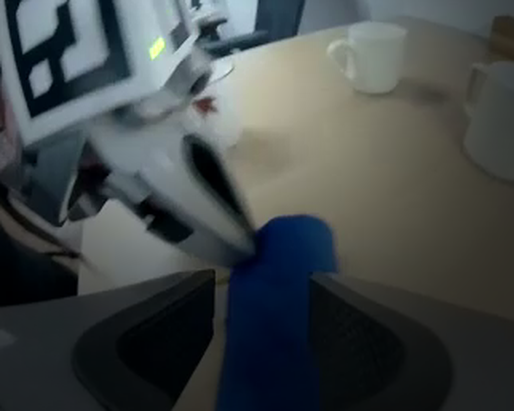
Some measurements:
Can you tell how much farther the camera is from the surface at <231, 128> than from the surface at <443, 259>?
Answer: 11.4 cm.
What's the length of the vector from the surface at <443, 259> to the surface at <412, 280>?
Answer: 3.2 cm.
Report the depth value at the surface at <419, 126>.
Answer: 25.5 cm.
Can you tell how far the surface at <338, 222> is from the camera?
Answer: 20.6 cm.
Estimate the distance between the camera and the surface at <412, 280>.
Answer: 16.2 cm.
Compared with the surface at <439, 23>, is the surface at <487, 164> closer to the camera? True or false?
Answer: True.
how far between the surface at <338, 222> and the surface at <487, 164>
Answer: 17.6 cm.
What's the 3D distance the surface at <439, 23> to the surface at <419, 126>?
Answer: 67.4 cm.
